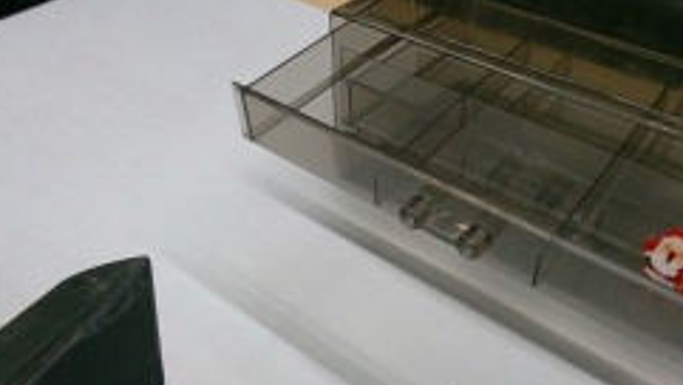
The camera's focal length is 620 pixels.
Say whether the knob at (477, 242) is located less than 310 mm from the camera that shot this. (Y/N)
Y
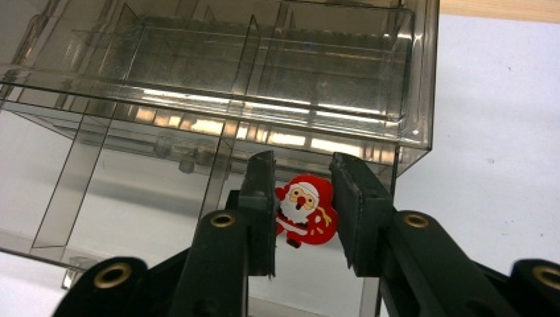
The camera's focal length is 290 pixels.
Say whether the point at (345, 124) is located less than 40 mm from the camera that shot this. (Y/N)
N
